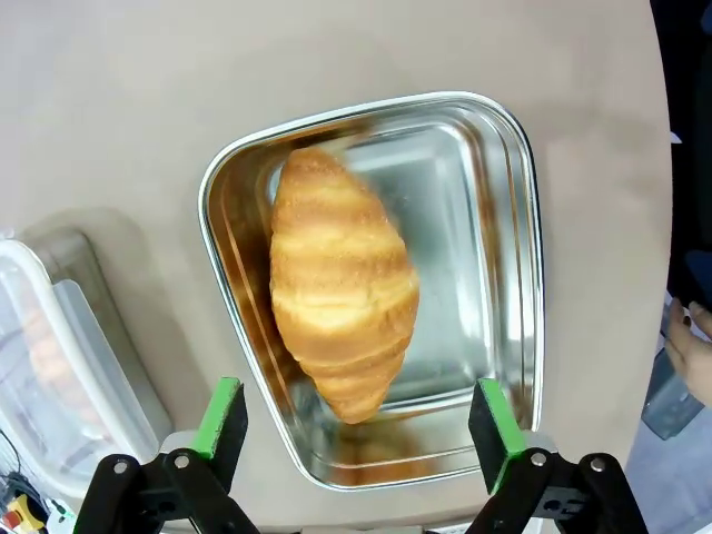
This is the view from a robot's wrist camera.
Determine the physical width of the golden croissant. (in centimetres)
6.7 cm.

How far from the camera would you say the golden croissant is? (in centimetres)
16.3 cm.

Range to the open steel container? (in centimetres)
19.8 cm.

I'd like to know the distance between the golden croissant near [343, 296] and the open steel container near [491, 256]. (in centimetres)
8.4 cm.

